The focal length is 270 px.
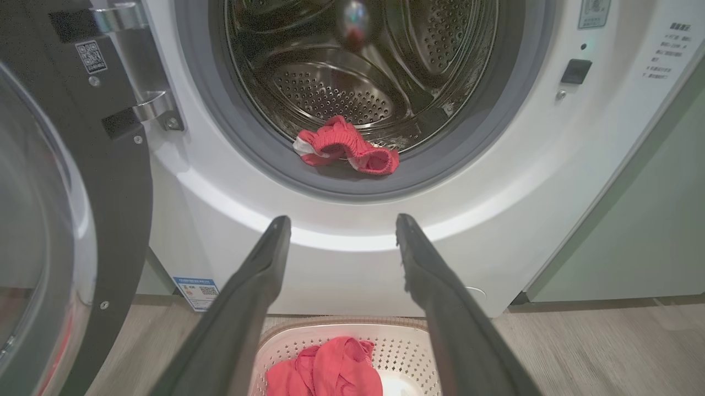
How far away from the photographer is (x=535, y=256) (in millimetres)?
403

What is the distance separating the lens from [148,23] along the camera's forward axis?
22.9 cm

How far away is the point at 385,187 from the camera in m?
0.347

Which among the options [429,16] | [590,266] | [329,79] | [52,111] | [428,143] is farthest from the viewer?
[329,79]

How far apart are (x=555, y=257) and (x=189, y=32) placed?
22.63 inches

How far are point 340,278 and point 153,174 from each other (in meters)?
0.296

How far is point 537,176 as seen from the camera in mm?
315

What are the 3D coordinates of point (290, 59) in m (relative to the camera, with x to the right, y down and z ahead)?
(-0.136, -0.292, 0.602)

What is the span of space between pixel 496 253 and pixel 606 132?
205 millimetres

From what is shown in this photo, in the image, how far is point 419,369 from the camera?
1.408ft

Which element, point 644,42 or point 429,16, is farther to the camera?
point 429,16

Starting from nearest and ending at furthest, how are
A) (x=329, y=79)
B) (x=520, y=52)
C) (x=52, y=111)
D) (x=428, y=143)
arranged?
(x=52, y=111) → (x=520, y=52) → (x=428, y=143) → (x=329, y=79)

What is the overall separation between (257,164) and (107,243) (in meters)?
0.159

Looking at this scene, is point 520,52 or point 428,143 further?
point 428,143

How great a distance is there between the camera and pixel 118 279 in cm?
24.9

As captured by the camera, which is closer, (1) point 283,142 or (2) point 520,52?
(2) point 520,52

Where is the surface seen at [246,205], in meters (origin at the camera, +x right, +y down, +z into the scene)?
(-0.140, 0.021, 0.362)

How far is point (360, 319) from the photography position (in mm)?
405

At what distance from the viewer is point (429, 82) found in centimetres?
61.8

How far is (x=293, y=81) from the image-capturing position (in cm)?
62.3

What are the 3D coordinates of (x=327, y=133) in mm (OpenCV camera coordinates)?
(-29, -68, 328)

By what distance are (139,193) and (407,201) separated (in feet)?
0.983
